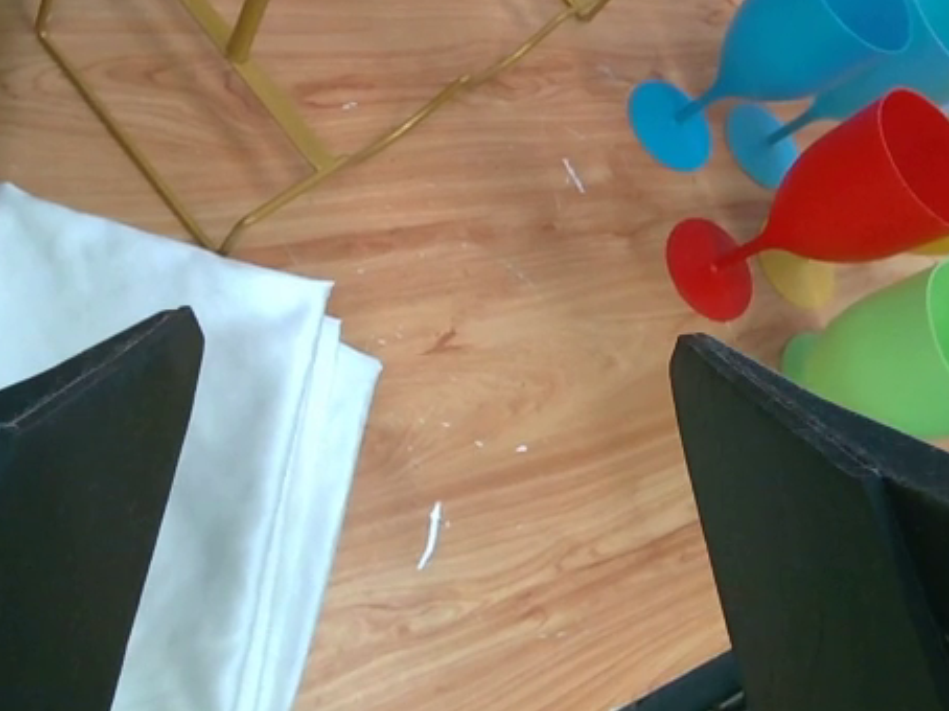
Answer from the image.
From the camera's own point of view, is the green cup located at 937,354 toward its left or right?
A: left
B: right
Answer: B
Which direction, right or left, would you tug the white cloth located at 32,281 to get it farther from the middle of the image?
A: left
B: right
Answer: A
